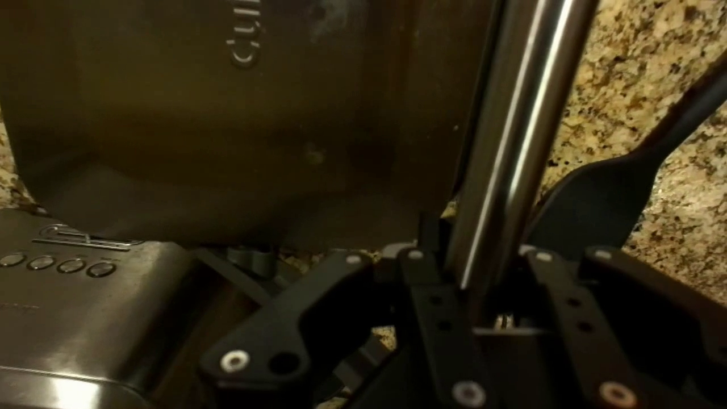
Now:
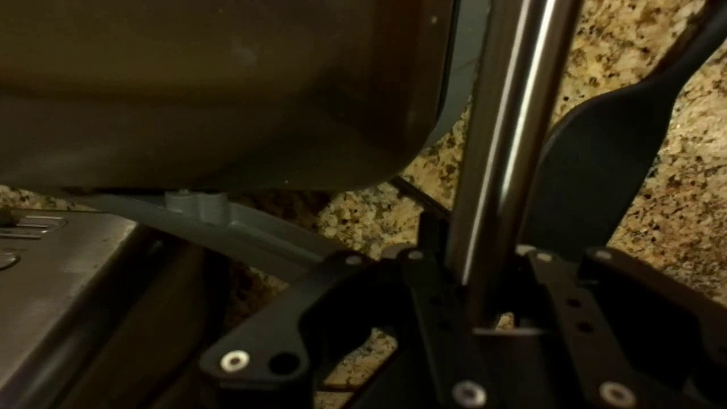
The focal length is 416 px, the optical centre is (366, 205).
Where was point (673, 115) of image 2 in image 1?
[656, 182]
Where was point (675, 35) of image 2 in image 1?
[658, 119]
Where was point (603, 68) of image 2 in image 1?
[598, 141]
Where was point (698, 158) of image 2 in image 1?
[677, 218]
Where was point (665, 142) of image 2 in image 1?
[649, 203]
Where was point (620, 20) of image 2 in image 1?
[613, 104]
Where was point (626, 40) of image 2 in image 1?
[617, 120]
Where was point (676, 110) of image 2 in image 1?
[658, 178]
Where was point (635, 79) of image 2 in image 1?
[624, 151]
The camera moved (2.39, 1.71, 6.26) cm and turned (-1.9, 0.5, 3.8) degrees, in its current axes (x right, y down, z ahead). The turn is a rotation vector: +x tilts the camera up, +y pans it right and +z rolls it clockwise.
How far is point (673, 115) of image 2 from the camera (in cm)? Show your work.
Same point in image 1: (656, 182)
Lens distortion: small
Without the rotation = (656, 182) rotated by (1.9, -0.5, -3.8) degrees = (649, 149)
Parallax in y = 149 - 115 = 34 px
Pixels from centre = 149 - 205 = -56 px
Depth = (focal length * move down - pixels from centre * move ahead) / parallax = (416 * 1.71 - (-56) * 6.26) / 34 = (711.36 - (-350.56)) / 34 = 1061.92 / 34 = 31.2 cm
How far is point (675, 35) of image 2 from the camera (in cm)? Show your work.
Same point in image 1: (658, 119)
Lens distortion: small
Without the rotation = (658, 119) rotated by (1.9, -0.5, -3.8) degrees = (648, 86)
Parallax in y = 86 - 35 = 51 px
Pixels from centre = 86 - 205 = -119 px
Depth = (focal length * move down - pixels from centre * move ahead) / parallax = (416 * 1.71 - (-119) * 6.26) / 51 = (711.36 - (-744.94)) / 51 = 1456.3 / 51 = 28.6 cm
